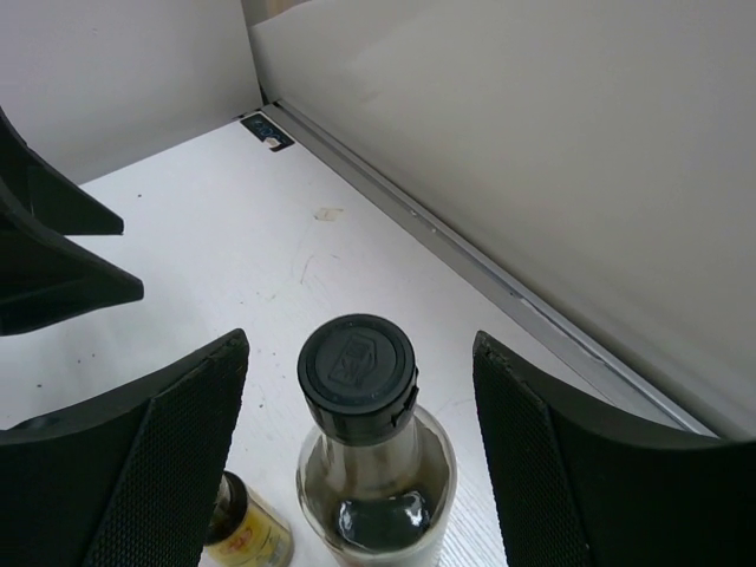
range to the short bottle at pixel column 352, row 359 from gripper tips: 3 centimetres
